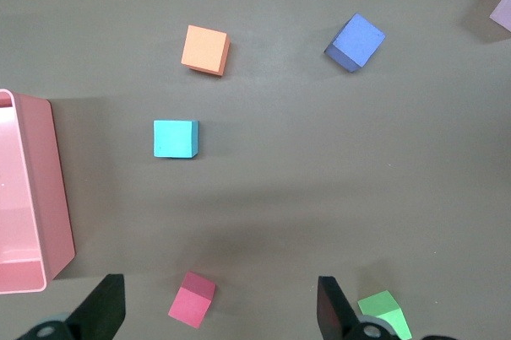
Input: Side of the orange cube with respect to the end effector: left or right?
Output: left
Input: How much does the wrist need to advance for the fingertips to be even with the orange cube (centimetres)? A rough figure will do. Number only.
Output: 36
